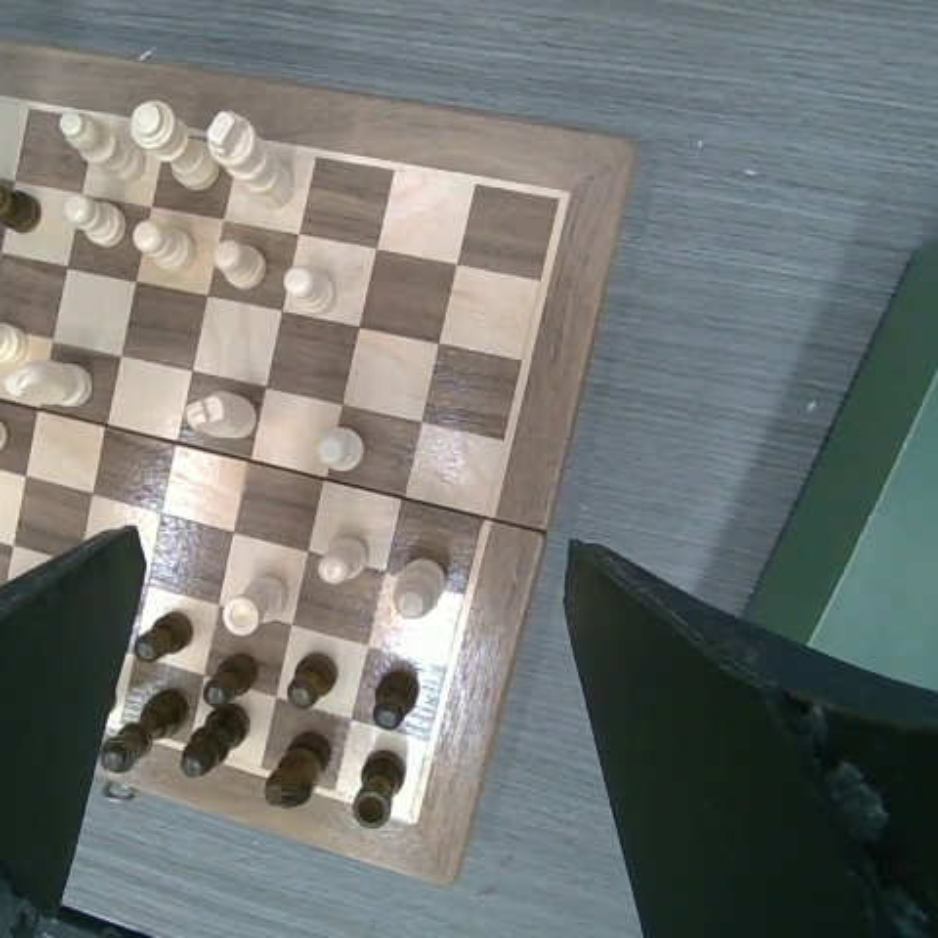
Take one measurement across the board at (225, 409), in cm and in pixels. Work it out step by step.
True size: about 28.2 cm
Edge pixels: (155, 791), (285, 86)
Apparent size = sqrt((285 - 155)^2 + (791 - 86)^2) = 717 px
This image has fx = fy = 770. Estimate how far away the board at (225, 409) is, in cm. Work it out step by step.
Depth = focal length * true size / apparent size = 770 * 28.2 / 717 = 30.3 cm
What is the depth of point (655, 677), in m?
0.10
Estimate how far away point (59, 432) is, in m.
0.31
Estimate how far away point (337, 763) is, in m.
0.29
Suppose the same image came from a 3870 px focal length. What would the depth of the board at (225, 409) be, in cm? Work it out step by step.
Depth = focal length * true size / apparent size = 3870 * 28.2 / 717 = 152.2 cm
